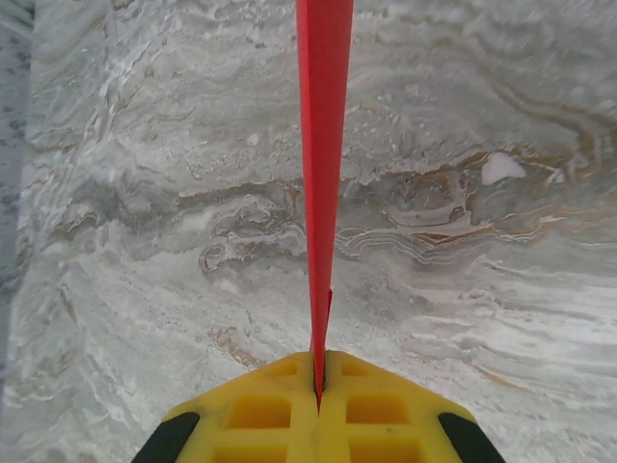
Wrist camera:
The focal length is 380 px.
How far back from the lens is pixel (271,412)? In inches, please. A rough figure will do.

about 3 in

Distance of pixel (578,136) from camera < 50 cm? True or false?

true

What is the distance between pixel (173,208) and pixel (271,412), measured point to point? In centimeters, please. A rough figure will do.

about 29 cm

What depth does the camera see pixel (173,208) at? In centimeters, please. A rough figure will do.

about 33 cm

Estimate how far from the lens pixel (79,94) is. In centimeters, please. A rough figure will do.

about 44 cm

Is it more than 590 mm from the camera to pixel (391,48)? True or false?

false

